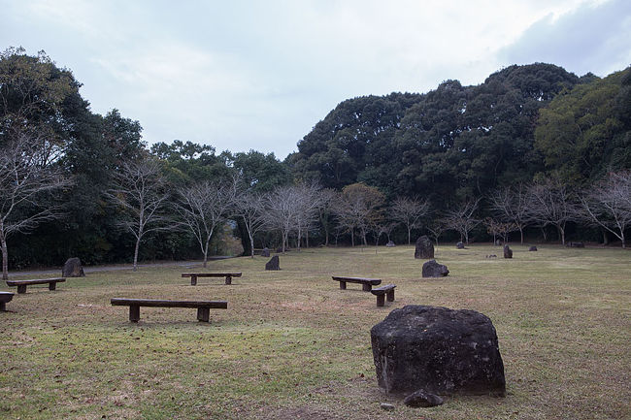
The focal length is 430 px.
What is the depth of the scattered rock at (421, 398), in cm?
395.3
